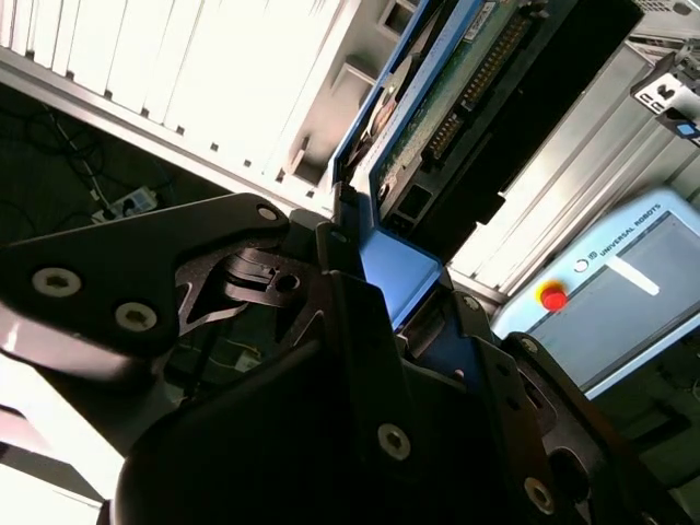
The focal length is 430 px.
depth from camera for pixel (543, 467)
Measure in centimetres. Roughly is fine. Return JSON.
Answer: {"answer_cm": 8}
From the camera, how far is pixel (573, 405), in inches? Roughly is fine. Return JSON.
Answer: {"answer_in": 4}
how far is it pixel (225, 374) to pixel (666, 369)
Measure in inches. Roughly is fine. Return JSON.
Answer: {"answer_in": 71}
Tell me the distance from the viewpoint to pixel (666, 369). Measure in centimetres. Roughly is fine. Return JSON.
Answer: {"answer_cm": 176}
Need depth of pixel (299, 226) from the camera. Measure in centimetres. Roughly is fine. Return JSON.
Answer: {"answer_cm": 12}
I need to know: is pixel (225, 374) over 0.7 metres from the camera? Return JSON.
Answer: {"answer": true}
